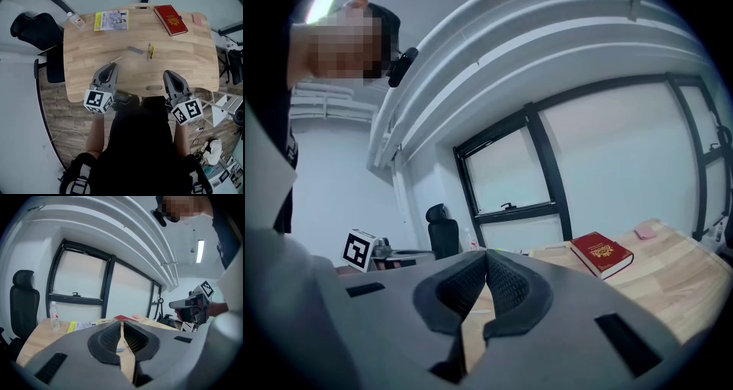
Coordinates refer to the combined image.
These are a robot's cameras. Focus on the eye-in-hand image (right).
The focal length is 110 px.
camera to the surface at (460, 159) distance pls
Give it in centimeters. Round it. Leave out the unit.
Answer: 132
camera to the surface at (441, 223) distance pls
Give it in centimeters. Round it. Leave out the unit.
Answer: 111
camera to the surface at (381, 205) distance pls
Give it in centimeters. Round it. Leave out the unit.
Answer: 124
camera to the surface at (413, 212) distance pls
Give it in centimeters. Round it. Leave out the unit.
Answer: 139
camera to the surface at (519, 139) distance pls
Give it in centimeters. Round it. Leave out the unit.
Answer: 100
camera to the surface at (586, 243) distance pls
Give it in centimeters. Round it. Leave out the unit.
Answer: 43
